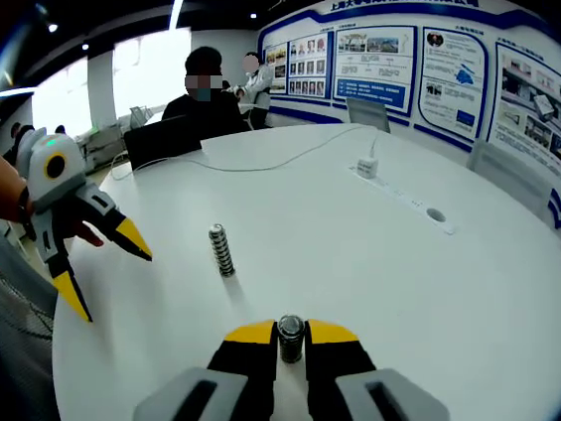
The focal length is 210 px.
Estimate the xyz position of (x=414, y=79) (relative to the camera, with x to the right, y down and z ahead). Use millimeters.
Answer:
(1278, -1316, 1440)

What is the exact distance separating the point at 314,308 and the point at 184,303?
0.400ft

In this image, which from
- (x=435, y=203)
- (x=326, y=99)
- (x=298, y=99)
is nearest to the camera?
(x=435, y=203)

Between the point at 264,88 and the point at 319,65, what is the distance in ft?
3.398

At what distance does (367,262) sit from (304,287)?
3.13 inches

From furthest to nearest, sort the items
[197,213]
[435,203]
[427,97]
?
1. [427,97]
2. [435,203]
3. [197,213]

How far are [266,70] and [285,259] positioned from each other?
259.2 cm

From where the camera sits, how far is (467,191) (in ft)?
1.288

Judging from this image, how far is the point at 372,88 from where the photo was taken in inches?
75.56

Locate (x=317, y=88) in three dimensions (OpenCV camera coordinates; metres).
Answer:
(0.517, -1.816, 2.700)

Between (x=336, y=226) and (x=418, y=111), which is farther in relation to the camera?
(x=418, y=111)

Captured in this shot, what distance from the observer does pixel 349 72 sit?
6.915 ft

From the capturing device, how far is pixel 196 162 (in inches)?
19.18

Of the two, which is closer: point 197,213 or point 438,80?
point 197,213

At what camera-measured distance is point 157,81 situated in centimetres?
302.3

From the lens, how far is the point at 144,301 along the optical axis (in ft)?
0.543

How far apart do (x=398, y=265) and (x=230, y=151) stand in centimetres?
49.3

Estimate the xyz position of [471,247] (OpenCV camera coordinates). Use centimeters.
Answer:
(29.4, 5.2, 21.9)

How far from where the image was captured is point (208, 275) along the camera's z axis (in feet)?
0.655

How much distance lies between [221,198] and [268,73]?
2.439 m

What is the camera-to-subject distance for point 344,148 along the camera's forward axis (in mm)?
581

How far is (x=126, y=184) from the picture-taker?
0.412 m

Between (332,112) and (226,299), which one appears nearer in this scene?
(226,299)
